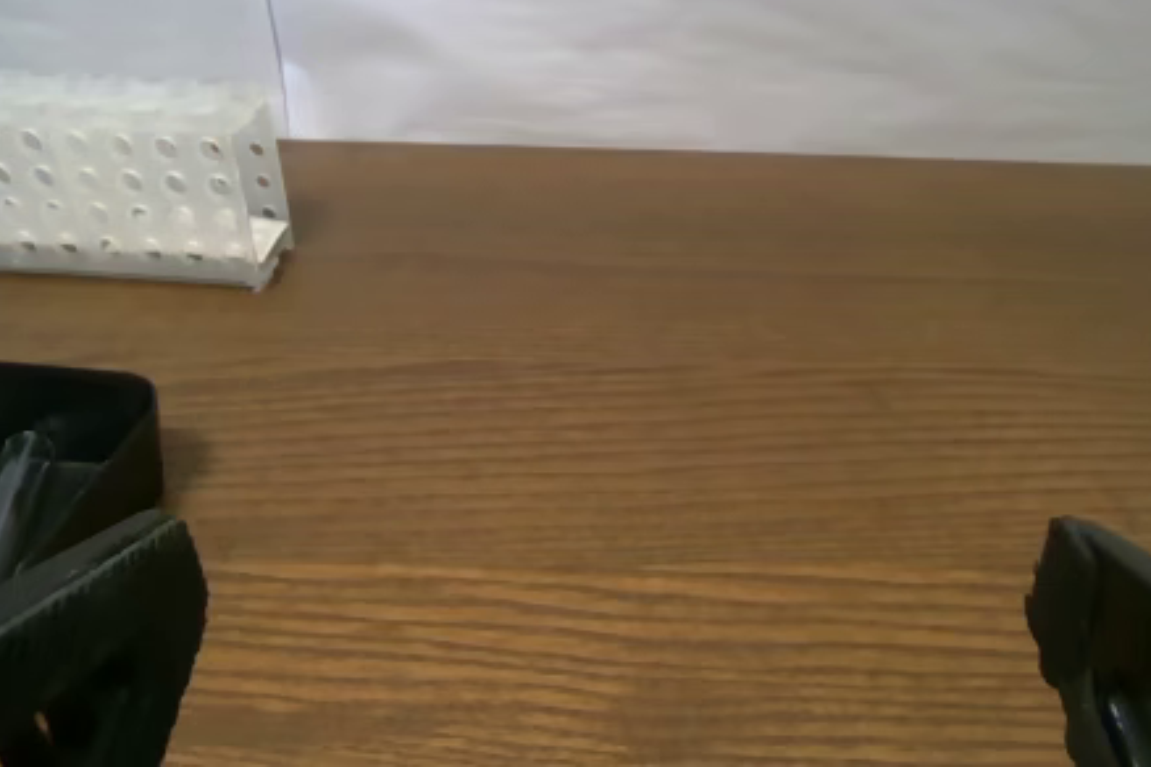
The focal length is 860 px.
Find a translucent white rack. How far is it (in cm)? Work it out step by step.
Location: (67, 174)
Opposite edges: (73, 270), (83, 76)
Span in the image = √((83 − 73)² + (270 − 76)²) = 194 px
Real span ≈ 10.2 cm
Depth = focal length × real span / span in the image = 860 × 10.2 / 194 = 45.2 cm
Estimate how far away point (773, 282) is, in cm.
48.5
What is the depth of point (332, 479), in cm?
34.3
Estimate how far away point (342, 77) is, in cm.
60.5
